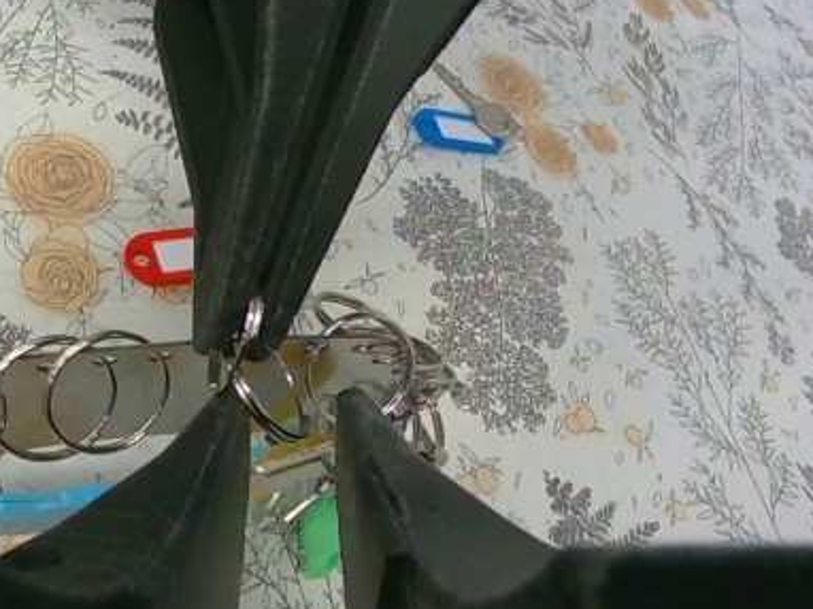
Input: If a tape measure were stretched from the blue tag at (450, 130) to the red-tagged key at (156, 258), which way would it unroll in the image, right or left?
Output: left
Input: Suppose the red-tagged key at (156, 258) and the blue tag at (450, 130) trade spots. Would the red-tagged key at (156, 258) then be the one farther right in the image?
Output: yes
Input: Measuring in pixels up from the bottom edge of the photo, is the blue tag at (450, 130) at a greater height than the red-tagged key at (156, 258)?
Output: yes
